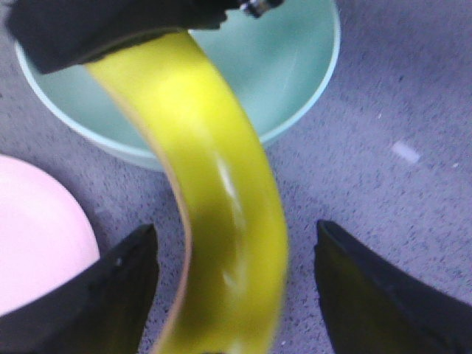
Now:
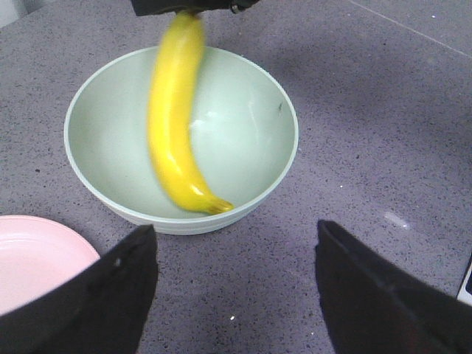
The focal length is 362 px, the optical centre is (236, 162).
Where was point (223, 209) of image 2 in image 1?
hidden
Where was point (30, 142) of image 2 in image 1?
out of view
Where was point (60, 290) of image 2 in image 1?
on the gripper
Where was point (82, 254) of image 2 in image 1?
[58, 201]
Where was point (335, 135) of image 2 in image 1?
[374, 51]
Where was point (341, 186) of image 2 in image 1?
[380, 116]
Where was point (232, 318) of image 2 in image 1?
hidden
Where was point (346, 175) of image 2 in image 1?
[385, 102]
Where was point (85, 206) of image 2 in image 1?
[62, 140]
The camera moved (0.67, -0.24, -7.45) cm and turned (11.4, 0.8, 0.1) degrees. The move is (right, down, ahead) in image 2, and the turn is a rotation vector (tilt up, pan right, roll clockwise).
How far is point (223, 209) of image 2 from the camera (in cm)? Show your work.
Same point in image 1: hidden, so can't triangulate
Estimated depth: about 31.8 cm
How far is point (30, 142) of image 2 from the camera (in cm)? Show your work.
Same point in image 1: out of view, so can't triangulate
Estimated depth: about 38.9 cm
